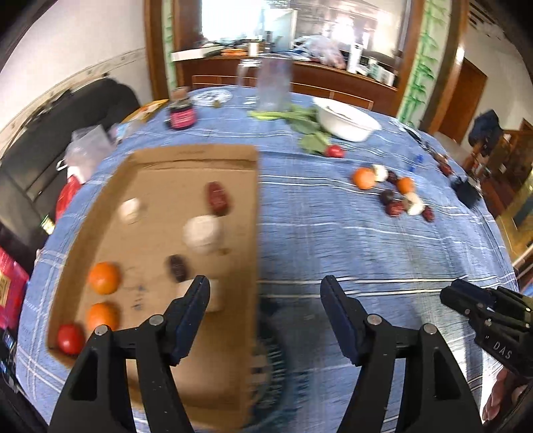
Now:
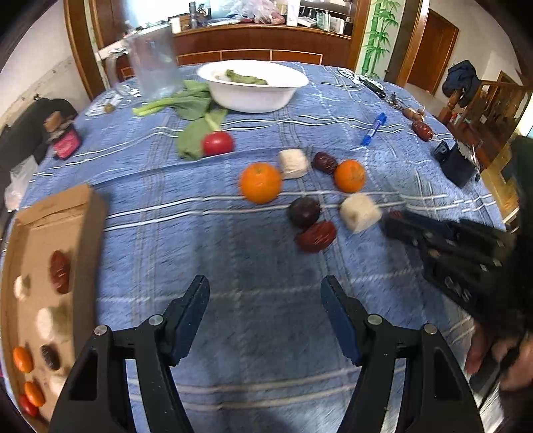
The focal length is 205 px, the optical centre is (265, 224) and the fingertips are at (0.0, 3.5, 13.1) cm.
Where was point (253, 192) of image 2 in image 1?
[362, 182]
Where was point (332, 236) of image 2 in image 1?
[402, 211]
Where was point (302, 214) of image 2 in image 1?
[388, 197]
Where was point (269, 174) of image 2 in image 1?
[371, 175]
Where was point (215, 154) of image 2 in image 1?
[335, 157]
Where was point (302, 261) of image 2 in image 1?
[388, 220]
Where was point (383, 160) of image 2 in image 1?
[421, 182]
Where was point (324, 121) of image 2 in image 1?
[386, 154]
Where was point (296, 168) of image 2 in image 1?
[381, 175]
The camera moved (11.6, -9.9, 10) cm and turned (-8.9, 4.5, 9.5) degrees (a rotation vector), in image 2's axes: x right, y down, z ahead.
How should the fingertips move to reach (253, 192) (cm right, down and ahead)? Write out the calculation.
Match in image 1: (362, 182)
Lens distortion: too large to triangulate
Depth: about 16.4 cm
Right of the camera = (x - centre x) * depth / focal length = (253 - 265) * 16.4 / 205 = -1.0 cm
Down from the camera = (y - centre y) * depth / focal length = (192 - 224) * 16.4 / 205 = -2.6 cm
From the fingertips = (right, down, depth) - fingertips = (-1.0, -2.6, 16.4) - (0.0, 3.5, 13.1) = (-1.0, -6.1, 3.3) cm
If I closed now, would that point be between the fingertips? no
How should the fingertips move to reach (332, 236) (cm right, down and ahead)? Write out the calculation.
Match in image 1: (402, 211)
Lens distortion: too large to triangulate
Depth: about 14.8 cm
Right of the camera: about 5.1 cm
Down from the camera: about 0.9 cm
From the fingertips = (right, down, depth) - fingertips = (5.1, 0.9, 14.8) - (0.0, 3.5, 13.1) = (5.1, -2.6, 1.7) cm
If I closed now, would that point be between the fingertips? no
